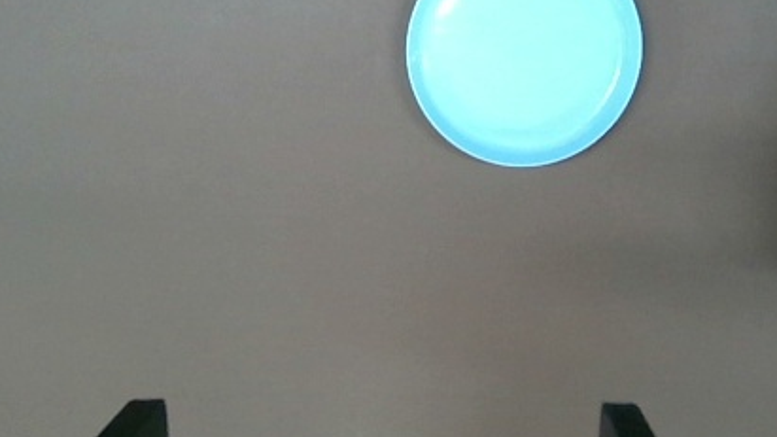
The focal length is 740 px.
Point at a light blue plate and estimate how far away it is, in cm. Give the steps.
Pixel: (526, 27)
Endpoints: (407, 48), (641, 48)
Span in the image = 641 − 407 = 234 px
Actual span ≈ 18.5 cm
Distance from the camera = focal length × actual span ÷ span in the image = 740 × 18.5 ÷ 234 = 58.5 cm
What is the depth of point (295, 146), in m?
0.633
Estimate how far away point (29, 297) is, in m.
0.683
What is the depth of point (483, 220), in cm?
62.7
